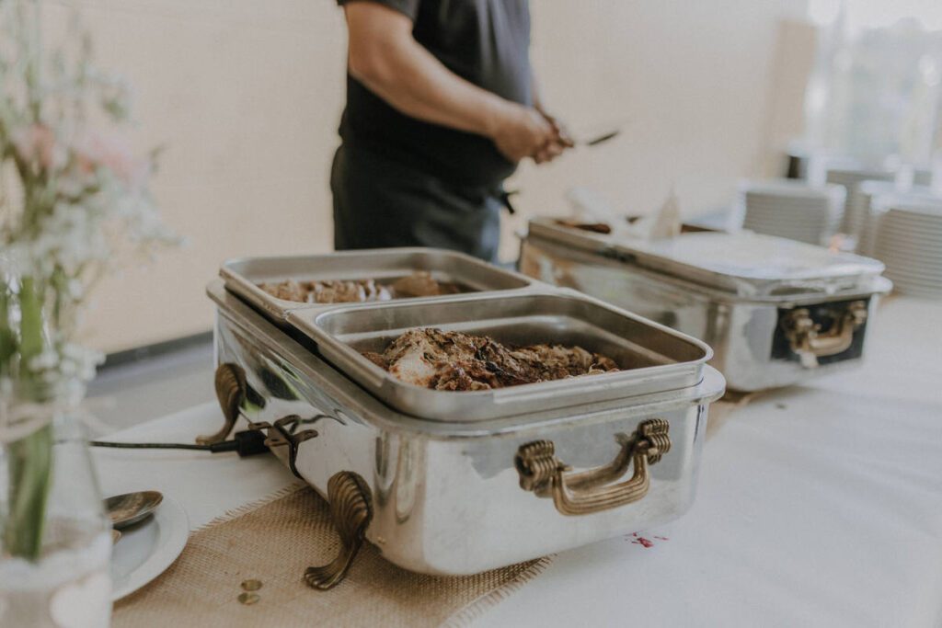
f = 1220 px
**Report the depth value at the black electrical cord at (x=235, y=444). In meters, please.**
1.222 meters

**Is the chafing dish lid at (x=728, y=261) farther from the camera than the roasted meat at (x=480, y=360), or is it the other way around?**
The chafing dish lid

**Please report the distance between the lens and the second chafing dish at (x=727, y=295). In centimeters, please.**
143.7 centimeters

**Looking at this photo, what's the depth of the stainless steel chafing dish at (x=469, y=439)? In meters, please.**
0.962 meters

